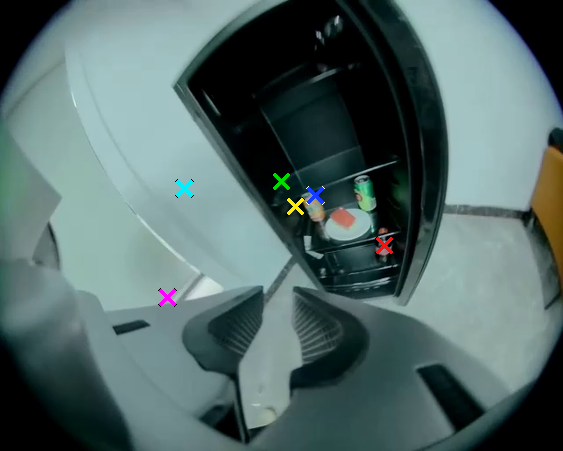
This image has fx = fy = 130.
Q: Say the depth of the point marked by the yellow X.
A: The point marked by the yellow X appears at a camera distance of 45.2 cm.
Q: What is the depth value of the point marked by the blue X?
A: The point marked by the blue X lies at roughly 47.7 cm from the camera.
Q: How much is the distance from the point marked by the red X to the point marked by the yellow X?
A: Taking depth into account, the point marked by the red X and the point marked by the yellow X are 33.8 cm apart.
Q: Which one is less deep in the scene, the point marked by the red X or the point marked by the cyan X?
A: Checking the point marked by the red X against the point marked by the cyan X, the one with less depth is the point marked by the red X.
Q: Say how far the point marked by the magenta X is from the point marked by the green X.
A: The point marked by the green X lies at a distance from the point marked by the magenta X of about 88.6 cm.
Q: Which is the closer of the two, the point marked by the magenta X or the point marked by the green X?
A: Looking at the point marked by the magenta X and the point marked by the green X, the camera sits closer to the point marked by the green X.
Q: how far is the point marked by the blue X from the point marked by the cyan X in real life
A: Between the point marked by the cyan X and the point marked by the blue X, the distance is 56.1 cm.
